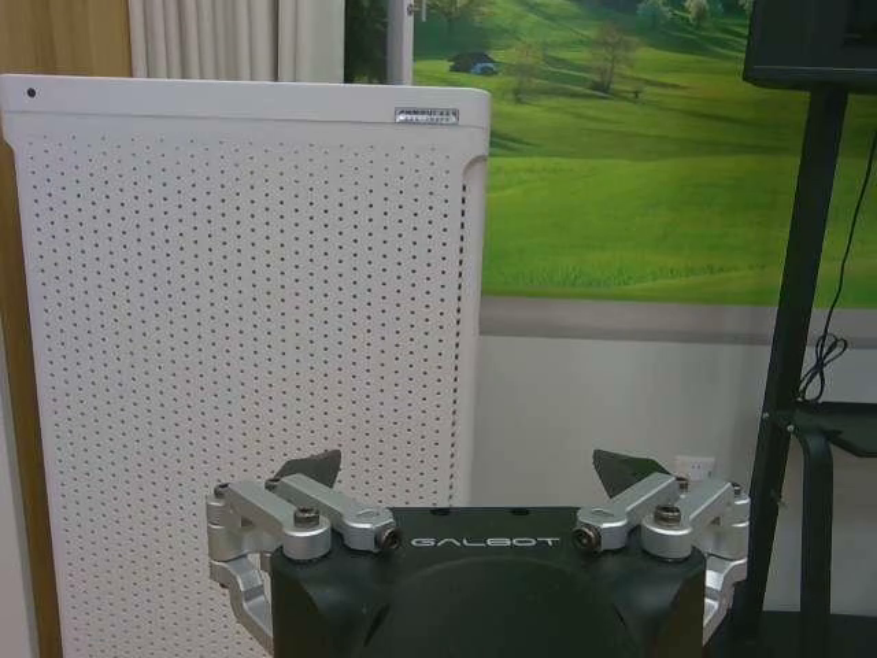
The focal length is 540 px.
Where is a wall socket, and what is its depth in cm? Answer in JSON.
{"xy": [705, 466], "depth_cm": 119.8}
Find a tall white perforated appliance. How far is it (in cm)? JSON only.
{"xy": [254, 252], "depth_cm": 62.7}
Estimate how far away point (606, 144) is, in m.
1.087
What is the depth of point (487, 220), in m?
1.124
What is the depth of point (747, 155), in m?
1.078
